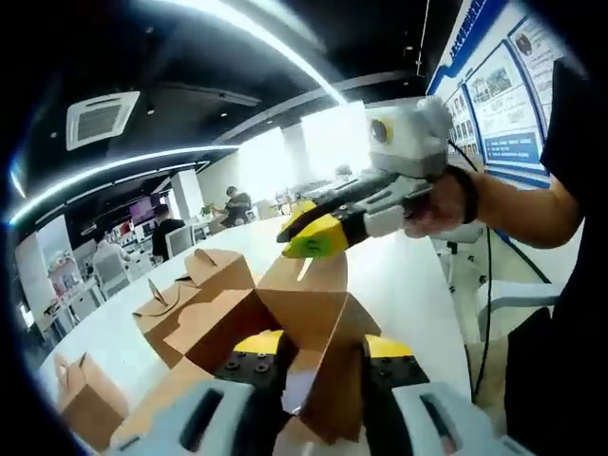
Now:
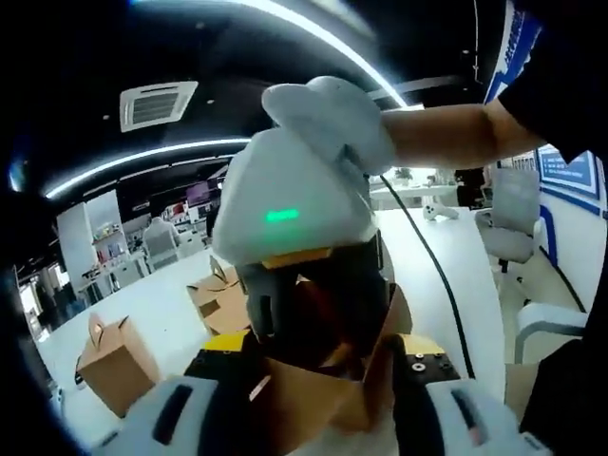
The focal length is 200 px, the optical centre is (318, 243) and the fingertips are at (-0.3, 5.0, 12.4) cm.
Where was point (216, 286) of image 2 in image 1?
[157, 310]
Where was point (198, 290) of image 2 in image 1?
[141, 316]
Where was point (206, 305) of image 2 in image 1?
[151, 331]
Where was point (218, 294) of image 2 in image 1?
[160, 319]
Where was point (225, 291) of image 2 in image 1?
[167, 314]
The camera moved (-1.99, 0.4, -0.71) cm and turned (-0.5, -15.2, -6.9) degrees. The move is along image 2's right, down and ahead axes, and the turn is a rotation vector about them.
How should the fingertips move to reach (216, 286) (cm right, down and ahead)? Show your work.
Same point in image 1: (157, 310)
Lens distortion: too large to triangulate
Estimated depth ~ 21.8 cm
Right of the camera ~ -12.5 cm
Down from the camera ~ 5.2 cm
Offset = (right, down, depth) - fingertips = (-12.5, 5.2, 21.8) - (-0.3, 5.0, 12.4) = (-12.2, 0.2, 9.4) cm
Between the fingers? no
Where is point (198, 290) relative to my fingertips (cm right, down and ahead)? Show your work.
Same point in image 1: (141, 316)
Lens distortion: too large to triangulate
Estimated depth ~ 21.7 cm
Right of the camera ~ -15.4 cm
Down from the camera ~ 5.9 cm
Offset = (right, down, depth) - fingertips = (-15.4, 5.9, 21.7) - (-0.3, 5.0, 12.4) = (-15.1, 0.9, 9.3) cm
Between the fingers? no
